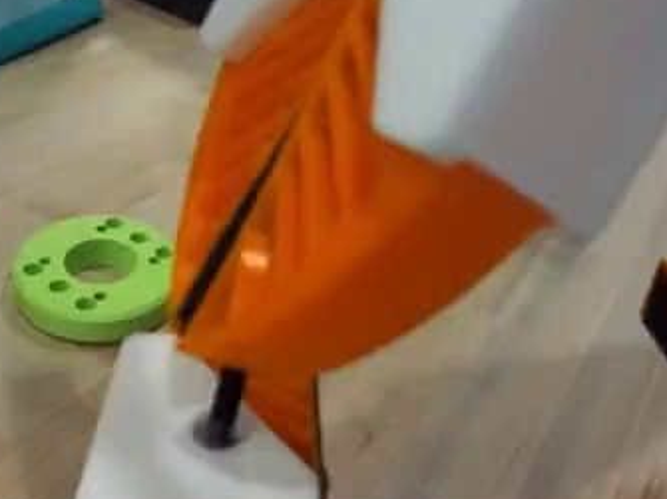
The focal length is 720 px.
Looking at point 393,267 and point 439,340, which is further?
point 439,340

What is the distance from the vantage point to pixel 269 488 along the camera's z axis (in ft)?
0.380

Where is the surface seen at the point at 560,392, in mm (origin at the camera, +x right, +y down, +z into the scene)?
(126, 80, 405)

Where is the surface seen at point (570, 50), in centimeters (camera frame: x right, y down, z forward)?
(3.1, -2.6, 9.7)

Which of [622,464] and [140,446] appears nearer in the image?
[140,446]

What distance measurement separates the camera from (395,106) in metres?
0.105

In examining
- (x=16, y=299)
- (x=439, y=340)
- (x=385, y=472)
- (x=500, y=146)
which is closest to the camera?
(x=500, y=146)

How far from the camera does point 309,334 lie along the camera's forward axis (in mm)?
127

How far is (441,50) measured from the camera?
0.328ft

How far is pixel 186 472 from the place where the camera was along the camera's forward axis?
11.6 cm

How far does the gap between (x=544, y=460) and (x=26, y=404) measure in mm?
252

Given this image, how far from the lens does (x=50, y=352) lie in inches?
14.08

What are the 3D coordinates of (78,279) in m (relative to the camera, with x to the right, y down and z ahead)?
(-0.142, 0.017, 0.401)

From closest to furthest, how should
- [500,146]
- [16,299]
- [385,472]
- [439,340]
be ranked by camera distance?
[500,146] < [385,472] < [16,299] < [439,340]

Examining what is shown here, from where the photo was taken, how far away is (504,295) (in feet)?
1.519

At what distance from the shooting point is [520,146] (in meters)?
0.100

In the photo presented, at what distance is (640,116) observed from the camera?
0.107 meters

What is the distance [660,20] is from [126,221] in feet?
1.168

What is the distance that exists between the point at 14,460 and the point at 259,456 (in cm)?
23.1

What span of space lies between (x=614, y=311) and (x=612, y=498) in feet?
0.490

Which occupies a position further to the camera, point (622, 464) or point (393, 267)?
point (622, 464)

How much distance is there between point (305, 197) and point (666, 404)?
1.172ft
